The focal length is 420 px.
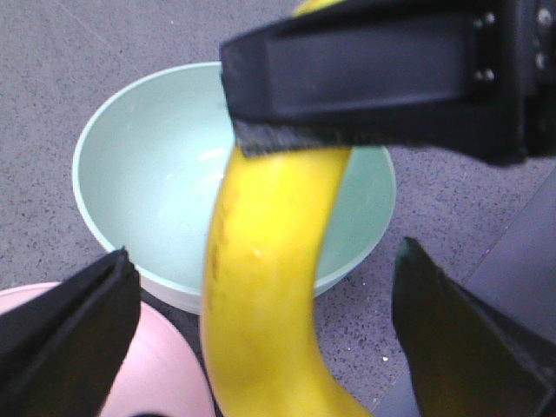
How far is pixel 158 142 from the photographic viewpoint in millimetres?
332

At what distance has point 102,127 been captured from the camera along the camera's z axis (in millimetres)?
278

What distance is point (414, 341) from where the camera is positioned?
4.02 inches

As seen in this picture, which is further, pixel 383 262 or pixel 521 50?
pixel 383 262

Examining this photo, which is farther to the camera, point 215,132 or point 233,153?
point 215,132

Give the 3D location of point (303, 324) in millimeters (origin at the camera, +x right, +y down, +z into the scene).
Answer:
(8, 42, 133)

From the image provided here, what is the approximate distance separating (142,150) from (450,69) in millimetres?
267

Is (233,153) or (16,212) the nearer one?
(233,153)

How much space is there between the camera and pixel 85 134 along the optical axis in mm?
263

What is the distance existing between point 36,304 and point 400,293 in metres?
0.082

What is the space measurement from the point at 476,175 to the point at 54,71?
17.58 inches

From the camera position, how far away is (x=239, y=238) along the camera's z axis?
0.122 m

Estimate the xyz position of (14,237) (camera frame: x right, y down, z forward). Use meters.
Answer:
(-0.194, 0.036, 0.316)

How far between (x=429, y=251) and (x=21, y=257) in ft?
1.033

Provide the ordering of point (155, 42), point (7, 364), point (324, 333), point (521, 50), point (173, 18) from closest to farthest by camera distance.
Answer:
point (7, 364) < point (521, 50) < point (324, 333) < point (155, 42) < point (173, 18)

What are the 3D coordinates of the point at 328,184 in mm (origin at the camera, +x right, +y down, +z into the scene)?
(15, -1, 124)

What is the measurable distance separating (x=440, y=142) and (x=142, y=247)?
0.782ft

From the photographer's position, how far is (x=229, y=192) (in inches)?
4.96

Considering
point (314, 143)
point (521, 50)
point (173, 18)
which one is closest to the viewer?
point (521, 50)

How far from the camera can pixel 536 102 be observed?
0.086 metres

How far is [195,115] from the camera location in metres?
0.344

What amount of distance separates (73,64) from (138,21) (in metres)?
0.116

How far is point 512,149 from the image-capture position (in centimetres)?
8.8
